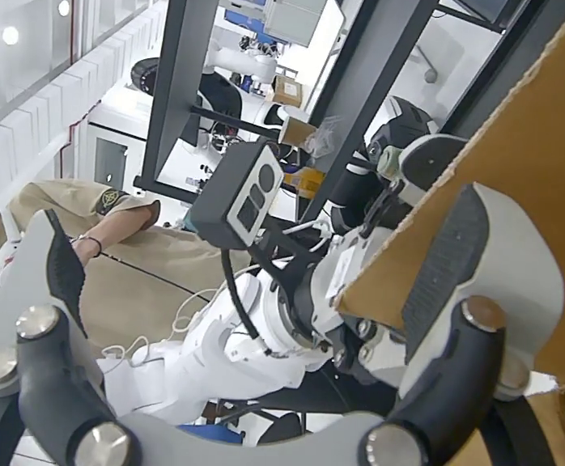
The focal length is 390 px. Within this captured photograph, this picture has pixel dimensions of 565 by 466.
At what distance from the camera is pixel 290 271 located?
0.291 meters

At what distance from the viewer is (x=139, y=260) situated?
87.4cm

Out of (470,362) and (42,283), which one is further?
(42,283)

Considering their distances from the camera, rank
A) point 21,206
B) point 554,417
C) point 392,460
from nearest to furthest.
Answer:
point 392,460 < point 554,417 < point 21,206

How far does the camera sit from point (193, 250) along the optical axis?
0.916 meters

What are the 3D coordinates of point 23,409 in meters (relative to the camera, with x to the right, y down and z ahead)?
(-0.045, 0.031, 0.070)

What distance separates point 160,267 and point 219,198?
0.699m

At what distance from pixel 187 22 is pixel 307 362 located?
48.0cm

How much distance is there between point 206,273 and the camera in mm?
886

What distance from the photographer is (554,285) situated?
0.080m

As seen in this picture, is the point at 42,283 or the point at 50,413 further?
the point at 42,283

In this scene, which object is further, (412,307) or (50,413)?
(412,307)

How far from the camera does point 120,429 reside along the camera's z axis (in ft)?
0.204

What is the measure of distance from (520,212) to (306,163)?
760 millimetres

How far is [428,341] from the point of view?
0.264ft

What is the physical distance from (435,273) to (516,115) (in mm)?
48

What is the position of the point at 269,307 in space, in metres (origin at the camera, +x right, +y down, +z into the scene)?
(-0.012, 0.057, 0.312)

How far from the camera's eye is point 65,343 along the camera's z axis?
0.078m

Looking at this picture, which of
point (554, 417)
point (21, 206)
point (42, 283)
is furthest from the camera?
point (21, 206)

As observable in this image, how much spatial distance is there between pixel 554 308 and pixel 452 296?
20 millimetres

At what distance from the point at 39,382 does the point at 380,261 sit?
113mm

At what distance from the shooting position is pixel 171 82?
577mm

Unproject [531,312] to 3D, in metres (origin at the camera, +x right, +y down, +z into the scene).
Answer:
(0.048, 0.016, 0.079)
